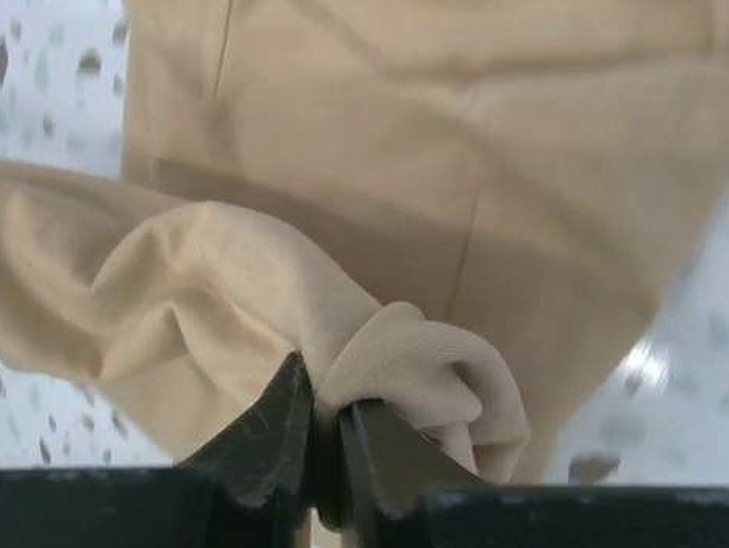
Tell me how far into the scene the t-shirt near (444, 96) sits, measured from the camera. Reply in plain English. It's roughly 8.7 in from the lens.
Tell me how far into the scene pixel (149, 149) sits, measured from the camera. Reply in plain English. It's roughly 11.5 in from the lens.
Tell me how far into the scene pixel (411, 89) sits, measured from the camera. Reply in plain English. It's roughly 9.0 in from the lens.
